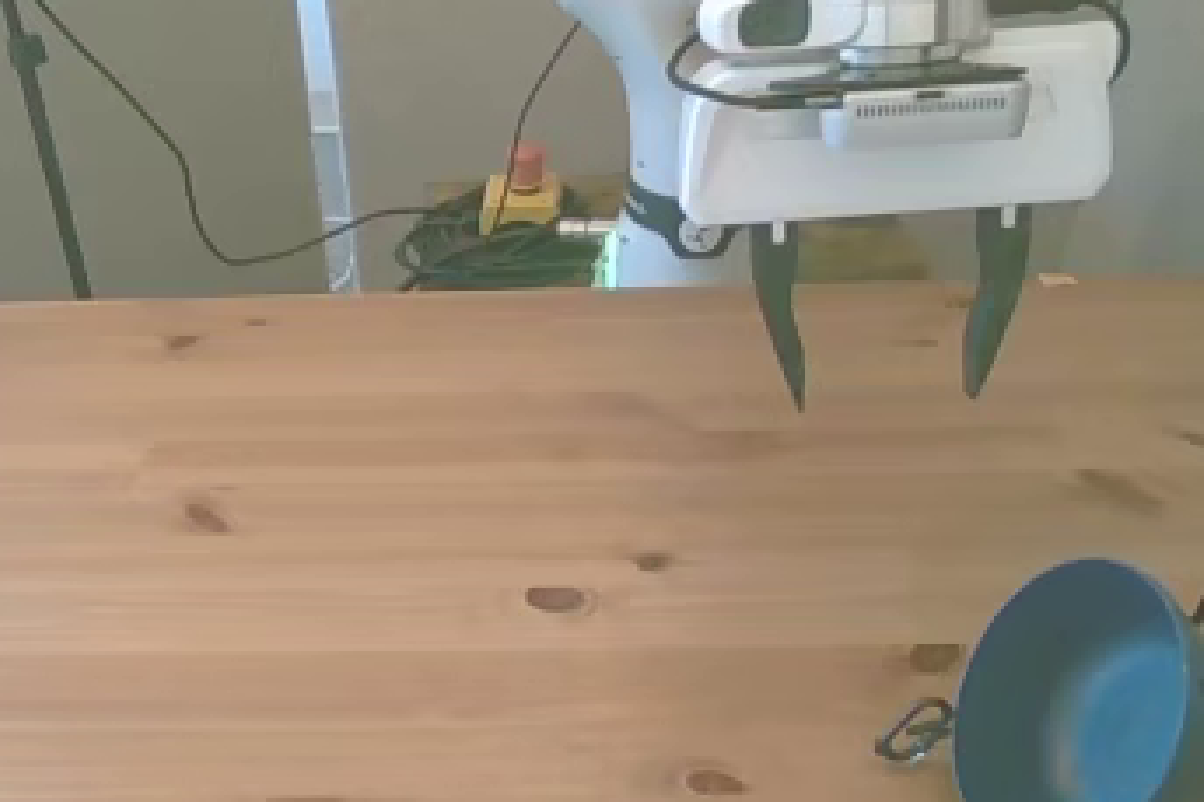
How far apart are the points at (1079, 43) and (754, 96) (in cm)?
14.4
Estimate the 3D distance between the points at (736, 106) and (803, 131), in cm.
3.4
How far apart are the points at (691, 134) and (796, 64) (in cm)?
5.5
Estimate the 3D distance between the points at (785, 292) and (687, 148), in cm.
8.8
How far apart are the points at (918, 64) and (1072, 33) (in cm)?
7.8
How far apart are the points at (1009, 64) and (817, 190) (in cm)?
9.9
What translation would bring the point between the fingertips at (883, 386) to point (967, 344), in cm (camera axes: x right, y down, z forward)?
3.8, -2.1, -1.2
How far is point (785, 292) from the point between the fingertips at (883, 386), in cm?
7.6
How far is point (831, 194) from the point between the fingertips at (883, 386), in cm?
11.1
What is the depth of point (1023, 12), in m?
0.618
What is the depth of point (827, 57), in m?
0.616
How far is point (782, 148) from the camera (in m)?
0.632
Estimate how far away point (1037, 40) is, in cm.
61.2
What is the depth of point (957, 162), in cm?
63.0
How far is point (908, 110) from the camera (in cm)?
62.6
